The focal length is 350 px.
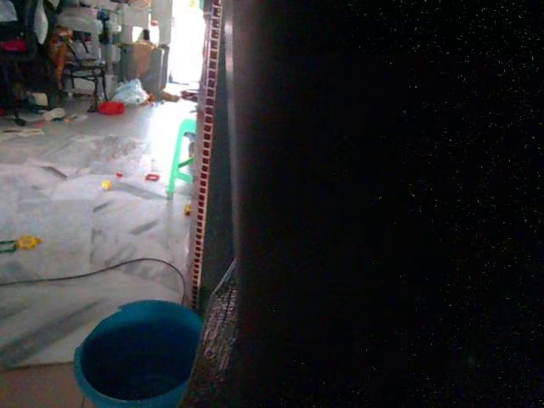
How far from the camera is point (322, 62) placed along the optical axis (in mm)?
48

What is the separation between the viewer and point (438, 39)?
49 mm

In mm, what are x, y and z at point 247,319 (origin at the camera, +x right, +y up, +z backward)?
(-4, -21, -61)

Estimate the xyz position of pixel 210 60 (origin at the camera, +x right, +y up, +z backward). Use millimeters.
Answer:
(-118, 262, -662)

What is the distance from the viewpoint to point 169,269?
1234 millimetres

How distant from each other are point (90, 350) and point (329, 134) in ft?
2.68

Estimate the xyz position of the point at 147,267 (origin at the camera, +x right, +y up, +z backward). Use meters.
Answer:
(-0.444, -0.242, -1.233)

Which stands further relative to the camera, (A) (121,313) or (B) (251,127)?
(A) (121,313)

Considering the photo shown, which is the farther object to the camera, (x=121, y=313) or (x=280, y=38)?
(x=121, y=313)

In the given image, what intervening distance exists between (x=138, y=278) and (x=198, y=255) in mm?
431

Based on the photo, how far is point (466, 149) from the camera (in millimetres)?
52

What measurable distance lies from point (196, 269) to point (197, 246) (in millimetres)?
70

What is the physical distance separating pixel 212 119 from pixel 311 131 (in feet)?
2.26

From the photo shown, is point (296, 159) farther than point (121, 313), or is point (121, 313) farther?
point (121, 313)

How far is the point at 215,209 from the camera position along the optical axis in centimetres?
80.1

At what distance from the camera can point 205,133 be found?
0.72 metres

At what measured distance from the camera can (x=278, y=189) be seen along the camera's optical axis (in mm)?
54

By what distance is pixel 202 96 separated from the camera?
2.449 ft

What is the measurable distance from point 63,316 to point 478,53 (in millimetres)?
1195

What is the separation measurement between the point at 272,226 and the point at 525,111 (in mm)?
41

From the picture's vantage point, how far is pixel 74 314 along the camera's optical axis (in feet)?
3.31
